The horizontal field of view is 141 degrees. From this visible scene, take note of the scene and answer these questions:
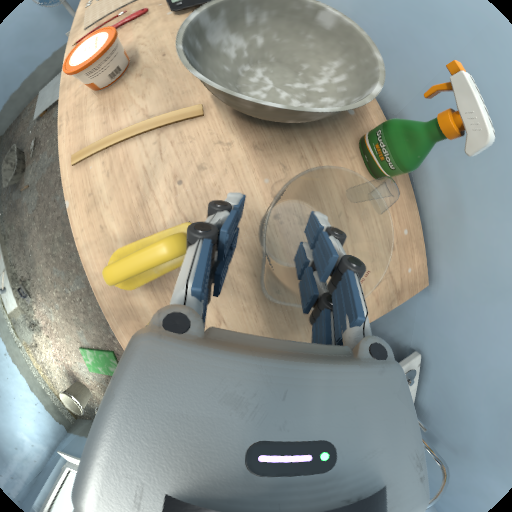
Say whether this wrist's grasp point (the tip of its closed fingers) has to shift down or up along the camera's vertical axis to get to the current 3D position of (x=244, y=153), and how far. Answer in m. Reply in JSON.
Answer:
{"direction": "up", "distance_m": 0.138}

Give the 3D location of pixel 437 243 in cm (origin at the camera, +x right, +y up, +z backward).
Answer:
(34.3, 2.4, -28.8)

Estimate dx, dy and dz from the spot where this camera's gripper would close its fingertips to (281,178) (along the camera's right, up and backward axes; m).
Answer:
(0.026, 0.102, -0.137)

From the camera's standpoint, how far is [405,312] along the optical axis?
1.482 ft

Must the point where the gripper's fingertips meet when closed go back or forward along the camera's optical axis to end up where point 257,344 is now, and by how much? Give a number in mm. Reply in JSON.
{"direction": "back", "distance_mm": 94}

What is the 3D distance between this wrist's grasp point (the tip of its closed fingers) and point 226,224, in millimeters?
51

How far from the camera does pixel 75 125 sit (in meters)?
0.237

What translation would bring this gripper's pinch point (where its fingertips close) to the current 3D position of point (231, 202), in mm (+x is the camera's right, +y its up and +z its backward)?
(-27, 24, 19)

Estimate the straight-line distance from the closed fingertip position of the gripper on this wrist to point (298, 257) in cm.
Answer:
3.0

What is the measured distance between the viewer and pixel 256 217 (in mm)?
291

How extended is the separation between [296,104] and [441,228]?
1.084 feet

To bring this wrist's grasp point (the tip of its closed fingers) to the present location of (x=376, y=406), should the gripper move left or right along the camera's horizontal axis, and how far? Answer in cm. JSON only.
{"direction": "right", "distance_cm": 1.9}

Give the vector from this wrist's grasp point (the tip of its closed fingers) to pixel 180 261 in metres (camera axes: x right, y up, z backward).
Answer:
(-0.108, -0.017, -0.108)

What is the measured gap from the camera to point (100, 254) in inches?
10.99

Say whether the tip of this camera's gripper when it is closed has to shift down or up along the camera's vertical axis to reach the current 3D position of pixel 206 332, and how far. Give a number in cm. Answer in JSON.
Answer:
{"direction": "down", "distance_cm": 3.2}

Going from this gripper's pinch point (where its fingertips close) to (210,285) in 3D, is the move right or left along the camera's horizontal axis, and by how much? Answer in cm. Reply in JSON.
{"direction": "left", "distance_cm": 3.6}

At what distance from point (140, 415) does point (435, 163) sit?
0.417 meters

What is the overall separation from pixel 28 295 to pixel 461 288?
8.554ft

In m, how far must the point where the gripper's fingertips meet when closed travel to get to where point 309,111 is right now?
0.130

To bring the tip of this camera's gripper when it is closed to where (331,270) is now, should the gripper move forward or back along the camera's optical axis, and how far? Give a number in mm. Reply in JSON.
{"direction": "back", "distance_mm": 41}
